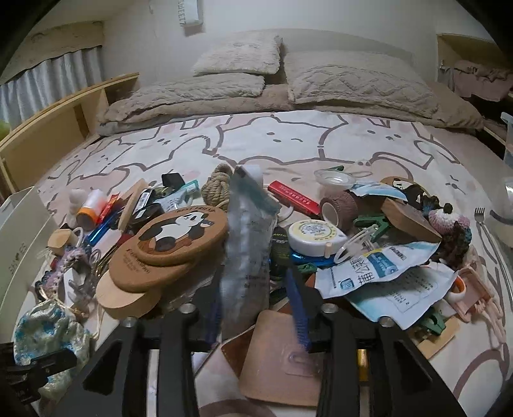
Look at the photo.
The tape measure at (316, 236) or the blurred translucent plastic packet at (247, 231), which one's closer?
the blurred translucent plastic packet
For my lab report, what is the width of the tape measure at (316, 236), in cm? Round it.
roughly 6 cm
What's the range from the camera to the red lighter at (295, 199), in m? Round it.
roughly 0.24 m
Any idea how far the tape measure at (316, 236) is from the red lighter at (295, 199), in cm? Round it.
roughly 7 cm
